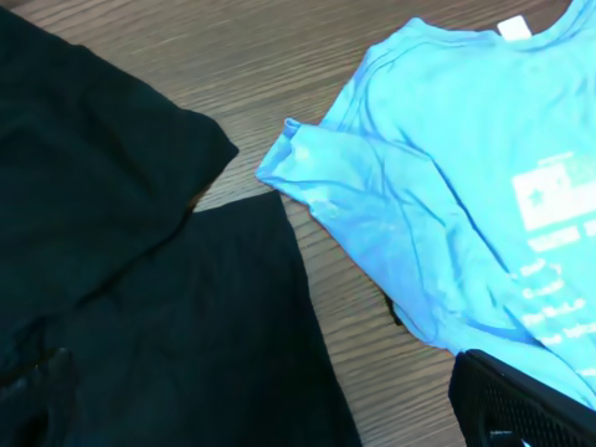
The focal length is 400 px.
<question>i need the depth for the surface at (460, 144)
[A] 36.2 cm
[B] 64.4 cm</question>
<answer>A</answer>
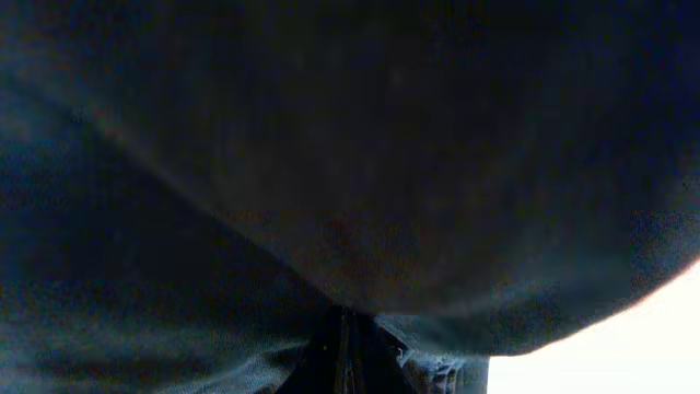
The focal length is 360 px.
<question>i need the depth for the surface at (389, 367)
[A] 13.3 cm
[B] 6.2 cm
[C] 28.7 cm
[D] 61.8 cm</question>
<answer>B</answer>
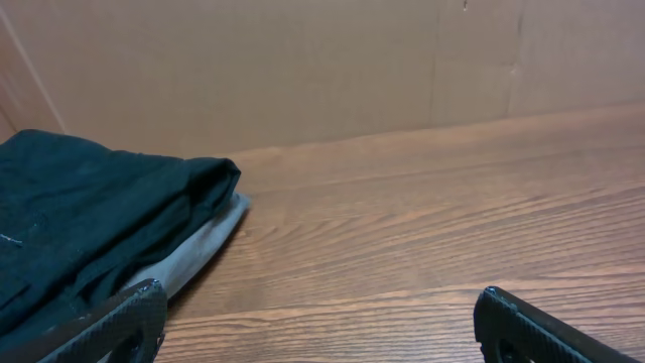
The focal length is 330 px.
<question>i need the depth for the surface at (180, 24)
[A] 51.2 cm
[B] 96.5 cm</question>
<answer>A</answer>
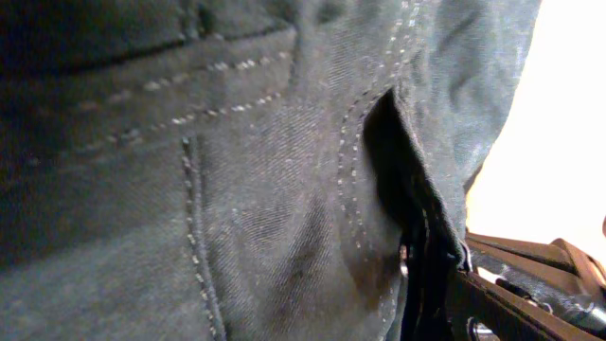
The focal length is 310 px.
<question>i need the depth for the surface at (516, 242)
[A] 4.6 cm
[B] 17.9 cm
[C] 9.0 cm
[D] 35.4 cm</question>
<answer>B</answer>
